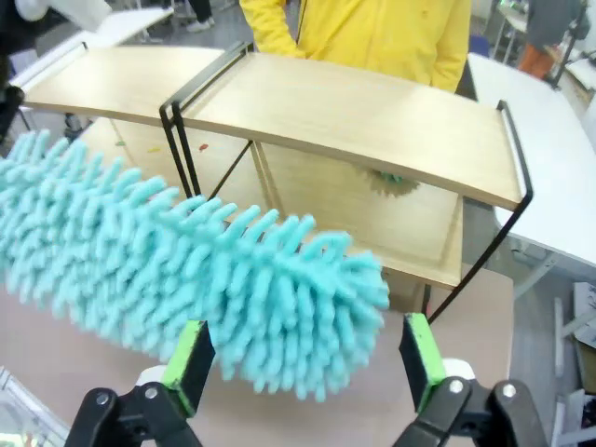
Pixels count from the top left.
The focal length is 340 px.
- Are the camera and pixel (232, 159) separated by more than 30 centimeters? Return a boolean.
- true
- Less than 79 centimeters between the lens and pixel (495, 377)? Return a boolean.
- true
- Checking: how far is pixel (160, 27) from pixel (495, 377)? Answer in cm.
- Around 389.0 centimeters, point to point.
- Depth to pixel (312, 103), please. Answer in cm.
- It's roughly 38.4 centimeters from the lens.
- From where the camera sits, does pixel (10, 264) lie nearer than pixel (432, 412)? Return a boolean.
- false
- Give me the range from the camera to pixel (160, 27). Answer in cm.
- Roughly 292.9 centimeters.
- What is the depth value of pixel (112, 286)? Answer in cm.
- Maybe 17.1 centimeters.
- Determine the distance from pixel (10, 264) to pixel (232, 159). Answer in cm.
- ~46.0 centimeters
